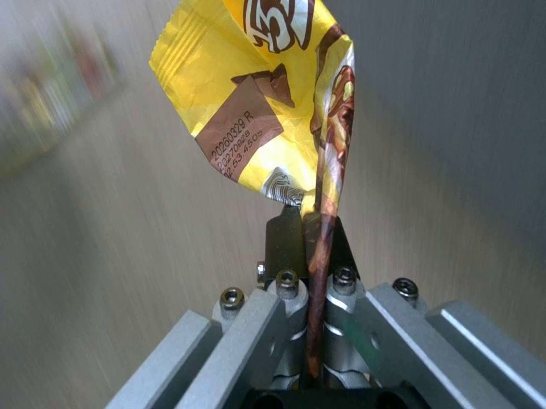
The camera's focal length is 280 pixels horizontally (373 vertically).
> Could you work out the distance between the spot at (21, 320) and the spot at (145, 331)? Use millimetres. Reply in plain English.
About 125 mm, straight-line.
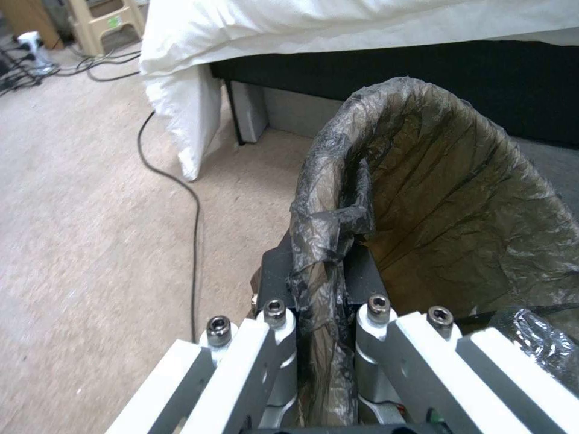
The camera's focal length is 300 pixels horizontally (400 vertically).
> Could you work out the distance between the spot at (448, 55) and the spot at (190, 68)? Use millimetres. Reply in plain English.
About 599 mm, straight-line.
